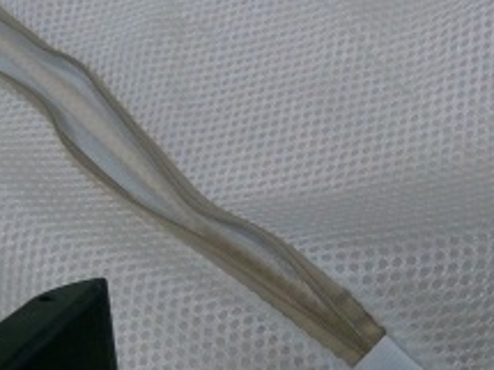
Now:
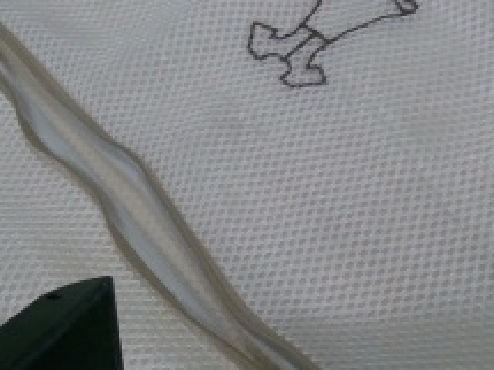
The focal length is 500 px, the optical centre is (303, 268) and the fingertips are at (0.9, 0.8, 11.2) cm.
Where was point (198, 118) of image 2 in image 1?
[140, 21]
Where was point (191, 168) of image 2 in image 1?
[137, 70]
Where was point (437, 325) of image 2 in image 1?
[392, 191]
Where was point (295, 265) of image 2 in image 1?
[247, 151]
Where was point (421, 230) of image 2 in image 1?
[372, 105]
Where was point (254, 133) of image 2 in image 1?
[198, 29]
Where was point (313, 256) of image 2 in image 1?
[265, 140]
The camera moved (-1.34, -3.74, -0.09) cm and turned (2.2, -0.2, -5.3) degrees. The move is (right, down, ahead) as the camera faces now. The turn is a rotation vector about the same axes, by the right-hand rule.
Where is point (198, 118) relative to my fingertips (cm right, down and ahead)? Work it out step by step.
Same point in image 1: (140, 21)
Lens distortion: small
Without the rotation = (140, 21) rotated by (-2.2, 0.2, 5.3) degrees = (167, 31)
Disparity in y = 31 - 118 = -87 px
Pixels from centre = 31 - 268 = -237 px
Depth = (focal length * move down - pixels from centre * move ahead) / disparity = (500 * (-3.74) - (-237) * (-0.09)) / (-87) = (-1870 - 21.33) / (-87) = -1891.33 / (-87) = 21.7 cm
Right of the camera = (x - centre x) * depth / focal length = (198 - 303) * 21.7 / 500 = -4.6 cm
Down from the camera = (y - centre y) * depth / focal length = (118 - 268) * 21.7 / 500 = -6.5 cm
Offset = (right, down, depth) - fingertips = (-4.6, -6.5, 21.7) - (0.9, 0.8, 11.2) = (-5.5, -7.3, 10.5) cm
Between the fingers? no
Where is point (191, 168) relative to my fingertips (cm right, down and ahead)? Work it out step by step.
Same point in image 1: (137, 70)
Lens distortion: small
Without the rotation = (137, 70) rotated by (-2.2, 0.2, 5.3) degrees = (159, 78)
Disparity in y = 78 - 168 = -90 px
Pixels from centre = 78 - 268 = -190 px
Depth = (focal length * move down - pixels from centre * move ahead) / disparity = (500 * (-3.74) - (-190) * (-0.09)) / (-90) = (-1870 - 17.1) / (-90) = -1887.1 / (-90) = 21.0 cm
Right of the camera = (x - centre x) * depth / focal length = (191 - 303) * 21.0 / 500 = -4.7 cm
Down from the camera = (y - centre y) * depth / focal length = (168 - 268) * 21.0 / 500 = -4.2 cm
Offset = (right, down, depth) - fingertips = (-4.7, -4.2, 21.0) - (0.9, 0.8, 11.2) = (-5.6, -5.0, 9.8) cm
Between the fingers? no
